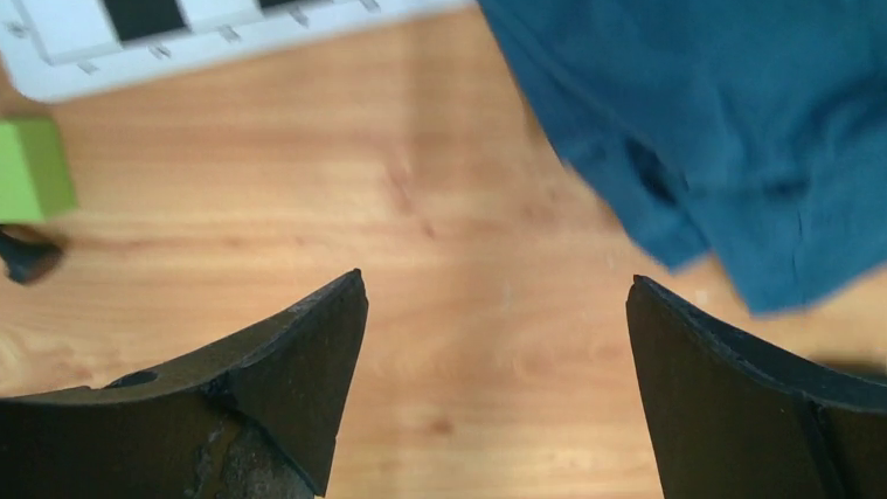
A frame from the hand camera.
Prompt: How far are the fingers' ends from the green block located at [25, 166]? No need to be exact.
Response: 261 mm.

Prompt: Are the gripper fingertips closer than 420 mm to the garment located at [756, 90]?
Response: Yes.

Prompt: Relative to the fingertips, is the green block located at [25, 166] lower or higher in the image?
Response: Higher.

